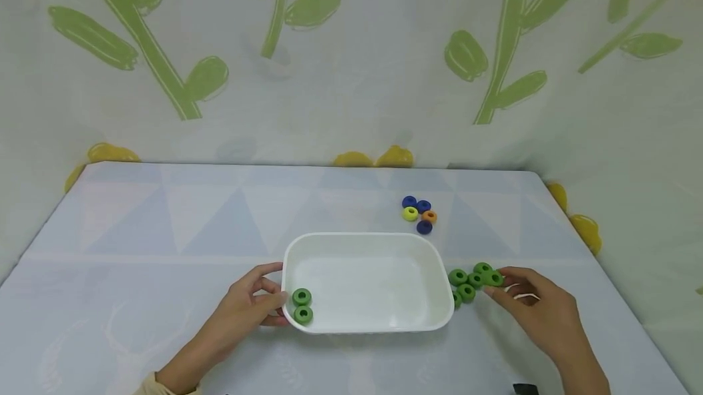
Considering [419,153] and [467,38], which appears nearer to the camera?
[467,38]

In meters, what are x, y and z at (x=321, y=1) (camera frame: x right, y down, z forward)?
(-0.044, -0.322, 0.447)

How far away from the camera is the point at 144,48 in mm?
465

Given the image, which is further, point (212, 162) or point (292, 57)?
point (212, 162)

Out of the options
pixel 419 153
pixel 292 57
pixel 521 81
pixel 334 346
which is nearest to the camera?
pixel 334 346

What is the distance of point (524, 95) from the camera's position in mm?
632

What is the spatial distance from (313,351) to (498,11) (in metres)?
0.64

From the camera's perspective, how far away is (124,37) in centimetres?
45.4

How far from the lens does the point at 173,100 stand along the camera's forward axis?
54.2cm

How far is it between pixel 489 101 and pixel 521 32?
141mm

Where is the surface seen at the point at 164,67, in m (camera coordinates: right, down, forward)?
(-0.310, -0.240, 0.492)

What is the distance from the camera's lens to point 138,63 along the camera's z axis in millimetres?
483

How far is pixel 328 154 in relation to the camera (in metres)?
0.69

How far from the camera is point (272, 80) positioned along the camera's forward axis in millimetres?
543

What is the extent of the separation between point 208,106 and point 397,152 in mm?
406

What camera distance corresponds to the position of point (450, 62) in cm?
55.2

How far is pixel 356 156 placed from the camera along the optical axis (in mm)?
705

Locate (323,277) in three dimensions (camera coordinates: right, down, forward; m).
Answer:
(-0.045, 0.140, 0.496)

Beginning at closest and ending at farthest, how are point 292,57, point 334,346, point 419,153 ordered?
1. point 334,346
2. point 292,57
3. point 419,153

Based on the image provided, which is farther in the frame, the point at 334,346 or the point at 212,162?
the point at 212,162

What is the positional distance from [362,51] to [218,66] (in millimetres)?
245

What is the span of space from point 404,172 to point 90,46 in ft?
2.06

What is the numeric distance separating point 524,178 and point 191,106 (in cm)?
73.2
